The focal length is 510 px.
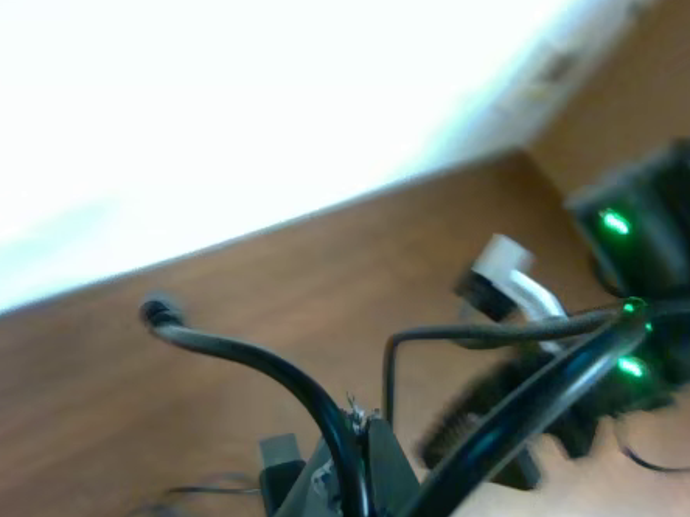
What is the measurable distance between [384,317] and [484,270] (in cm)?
33.4

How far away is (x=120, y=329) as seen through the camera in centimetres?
52.3

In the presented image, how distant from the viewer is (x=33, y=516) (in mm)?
411

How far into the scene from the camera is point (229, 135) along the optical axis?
0.46m

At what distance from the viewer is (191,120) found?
0.42m

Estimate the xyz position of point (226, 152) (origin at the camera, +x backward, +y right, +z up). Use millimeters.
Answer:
(-477, -110, 98)

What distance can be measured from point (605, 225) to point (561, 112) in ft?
2.57

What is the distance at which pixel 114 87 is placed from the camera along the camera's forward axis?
13.83 inches

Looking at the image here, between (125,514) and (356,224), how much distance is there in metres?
0.45

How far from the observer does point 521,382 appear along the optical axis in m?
0.28

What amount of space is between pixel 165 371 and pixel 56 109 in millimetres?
275

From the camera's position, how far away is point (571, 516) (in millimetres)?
588

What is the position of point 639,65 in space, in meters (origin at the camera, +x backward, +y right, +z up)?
(-0.803, 0.483, 0.316)

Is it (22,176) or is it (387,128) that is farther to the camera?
(387,128)

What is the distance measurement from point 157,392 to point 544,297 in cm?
37.6

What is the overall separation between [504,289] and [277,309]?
13.36 inches

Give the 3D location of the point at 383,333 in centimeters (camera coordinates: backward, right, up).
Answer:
(-64.0, 4.9, -9.5)

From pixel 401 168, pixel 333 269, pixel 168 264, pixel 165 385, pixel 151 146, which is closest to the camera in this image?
pixel 151 146

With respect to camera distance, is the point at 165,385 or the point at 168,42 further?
the point at 165,385

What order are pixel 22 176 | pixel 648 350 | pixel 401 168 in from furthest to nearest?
pixel 401 168 > pixel 22 176 > pixel 648 350

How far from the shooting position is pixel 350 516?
62 mm

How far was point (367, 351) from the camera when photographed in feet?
2.02

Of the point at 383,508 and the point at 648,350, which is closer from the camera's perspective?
the point at 383,508
